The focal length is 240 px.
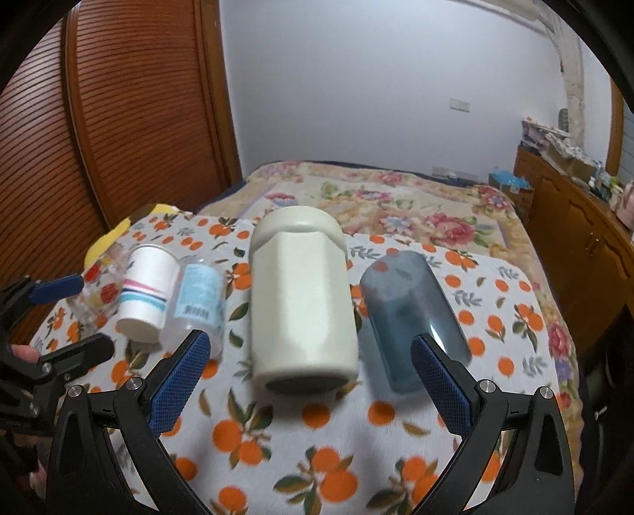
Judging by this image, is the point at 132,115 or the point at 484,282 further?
the point at 132,115

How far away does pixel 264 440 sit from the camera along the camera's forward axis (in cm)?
14.0

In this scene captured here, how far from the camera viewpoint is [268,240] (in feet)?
0.623

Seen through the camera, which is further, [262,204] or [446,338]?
[262,204]

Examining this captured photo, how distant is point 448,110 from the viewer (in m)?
1.406

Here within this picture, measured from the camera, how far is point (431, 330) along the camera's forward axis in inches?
5.57

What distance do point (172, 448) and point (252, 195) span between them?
966mm

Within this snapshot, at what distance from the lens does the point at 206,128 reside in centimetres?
101.8

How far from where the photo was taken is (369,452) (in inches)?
5.09

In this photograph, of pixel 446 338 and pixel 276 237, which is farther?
pixel 276 237

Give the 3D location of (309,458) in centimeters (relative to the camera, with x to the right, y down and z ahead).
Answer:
(-0.1, 13.6, 13.0)

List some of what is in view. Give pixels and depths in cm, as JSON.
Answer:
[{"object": "orange-print cloth", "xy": [246, 439], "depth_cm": 14.0}, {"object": "blue-grey tumbler", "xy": [409, 317], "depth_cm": 15.8}, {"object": "big cream cup", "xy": [304, 305], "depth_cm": 14.6}]

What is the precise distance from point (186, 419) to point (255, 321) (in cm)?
11.0

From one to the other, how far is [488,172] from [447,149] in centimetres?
43.4

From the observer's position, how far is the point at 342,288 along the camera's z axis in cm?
16.4

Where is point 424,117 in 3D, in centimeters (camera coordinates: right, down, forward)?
(89.5, -114.4, 151.8)

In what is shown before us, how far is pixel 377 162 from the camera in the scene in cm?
190.7

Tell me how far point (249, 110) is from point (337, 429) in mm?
2379
